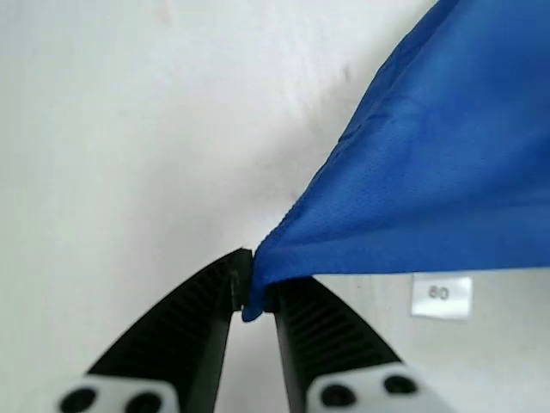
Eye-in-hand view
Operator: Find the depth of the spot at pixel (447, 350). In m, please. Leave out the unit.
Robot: 0.206
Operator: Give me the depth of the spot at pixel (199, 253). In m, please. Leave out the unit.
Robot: 0.280
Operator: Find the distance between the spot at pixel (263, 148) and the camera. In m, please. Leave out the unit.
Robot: 0.262
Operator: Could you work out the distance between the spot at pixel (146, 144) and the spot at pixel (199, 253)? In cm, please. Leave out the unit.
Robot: 9.9
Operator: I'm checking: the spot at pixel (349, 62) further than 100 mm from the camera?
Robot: Yep
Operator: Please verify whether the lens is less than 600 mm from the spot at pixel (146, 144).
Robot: Yep
